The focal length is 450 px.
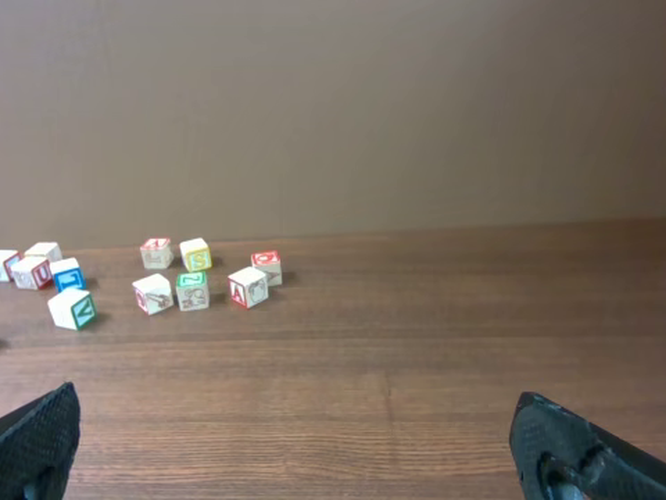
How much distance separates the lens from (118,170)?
570 mm

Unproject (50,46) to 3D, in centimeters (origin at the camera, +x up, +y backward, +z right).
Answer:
(24.0, -49.9, -33.2)

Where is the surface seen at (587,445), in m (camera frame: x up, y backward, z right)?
(-0.031, -0.076, 0.041)

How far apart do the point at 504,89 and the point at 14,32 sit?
0.59m

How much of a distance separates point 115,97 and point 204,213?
18.1 centimetres

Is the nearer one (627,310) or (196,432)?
(196,432)

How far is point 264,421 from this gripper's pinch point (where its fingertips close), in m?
0.26

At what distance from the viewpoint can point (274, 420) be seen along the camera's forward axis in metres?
0.33

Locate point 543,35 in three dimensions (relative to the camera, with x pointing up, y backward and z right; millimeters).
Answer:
(250, -543, 244)

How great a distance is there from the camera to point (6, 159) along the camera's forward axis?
55.2 centimetres

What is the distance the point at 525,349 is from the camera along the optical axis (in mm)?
404

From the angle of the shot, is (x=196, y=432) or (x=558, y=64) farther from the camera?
(x=558, y=64)

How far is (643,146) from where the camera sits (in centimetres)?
61.2

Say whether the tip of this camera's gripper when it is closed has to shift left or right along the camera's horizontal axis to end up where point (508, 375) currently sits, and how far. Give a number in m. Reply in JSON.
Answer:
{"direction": "right", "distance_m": 0.148}

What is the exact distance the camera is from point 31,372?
0.38 m

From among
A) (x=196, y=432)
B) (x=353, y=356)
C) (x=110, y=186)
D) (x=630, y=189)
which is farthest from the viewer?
(x=630, y=189)

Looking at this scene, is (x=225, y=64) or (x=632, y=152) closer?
(x=225, y=64)

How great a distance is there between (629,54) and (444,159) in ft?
0.78

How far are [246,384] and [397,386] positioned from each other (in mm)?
123

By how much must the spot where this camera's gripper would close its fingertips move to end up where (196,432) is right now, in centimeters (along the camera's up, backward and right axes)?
(-9.9, -22.7, -9.2)

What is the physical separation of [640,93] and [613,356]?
0.37m

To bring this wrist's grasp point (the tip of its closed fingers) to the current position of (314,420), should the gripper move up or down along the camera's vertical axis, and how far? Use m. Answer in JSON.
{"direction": "down", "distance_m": 0.091}

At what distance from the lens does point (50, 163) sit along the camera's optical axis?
1.836 feet

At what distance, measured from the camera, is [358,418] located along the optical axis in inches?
13.16

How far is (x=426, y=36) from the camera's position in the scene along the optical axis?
53.1 cm

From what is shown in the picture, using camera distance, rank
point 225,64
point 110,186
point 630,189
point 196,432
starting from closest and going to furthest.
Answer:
point 196,432
point 225,64
point 110,186
point 630,189

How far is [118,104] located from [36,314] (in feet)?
0.88
